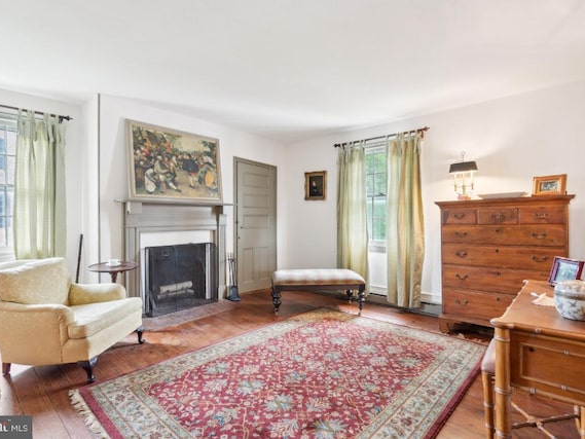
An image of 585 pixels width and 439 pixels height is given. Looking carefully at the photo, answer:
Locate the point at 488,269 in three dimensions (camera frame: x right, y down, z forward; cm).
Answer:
(196, 50, 304)

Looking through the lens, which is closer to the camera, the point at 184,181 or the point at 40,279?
the point at 40,279

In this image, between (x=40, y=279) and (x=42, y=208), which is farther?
(x=42, y=208)

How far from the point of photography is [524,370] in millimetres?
1167

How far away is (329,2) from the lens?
1.95m

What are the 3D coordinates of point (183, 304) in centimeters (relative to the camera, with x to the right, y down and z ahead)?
(-149, 116, 412)

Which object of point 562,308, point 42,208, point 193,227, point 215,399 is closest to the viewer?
point 562,308

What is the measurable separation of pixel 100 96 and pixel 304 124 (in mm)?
2611

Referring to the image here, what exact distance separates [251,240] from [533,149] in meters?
3.97

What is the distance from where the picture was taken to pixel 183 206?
4104 mm

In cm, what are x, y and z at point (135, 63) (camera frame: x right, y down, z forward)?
(-142, -141, 271)

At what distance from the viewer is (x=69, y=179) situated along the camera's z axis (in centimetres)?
367

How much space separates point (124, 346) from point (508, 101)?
15.9ft

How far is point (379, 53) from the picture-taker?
2.57m

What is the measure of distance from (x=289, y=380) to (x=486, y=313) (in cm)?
213

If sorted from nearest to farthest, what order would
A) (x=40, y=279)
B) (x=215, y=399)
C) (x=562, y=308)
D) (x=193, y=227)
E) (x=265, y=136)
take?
(x=562, y=308), (x=215, y=399), (x=40, y=279), (x=193, y=227), (x=265, y=136)

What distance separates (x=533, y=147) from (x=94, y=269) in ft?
15.8

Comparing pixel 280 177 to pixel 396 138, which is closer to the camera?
pixel 396 138

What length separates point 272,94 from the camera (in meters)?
3.42

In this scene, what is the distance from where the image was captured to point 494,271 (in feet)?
9.87

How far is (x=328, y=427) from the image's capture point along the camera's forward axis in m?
1.77

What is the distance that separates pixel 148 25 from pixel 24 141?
89.3 inches

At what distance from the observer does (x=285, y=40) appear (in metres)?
2.37
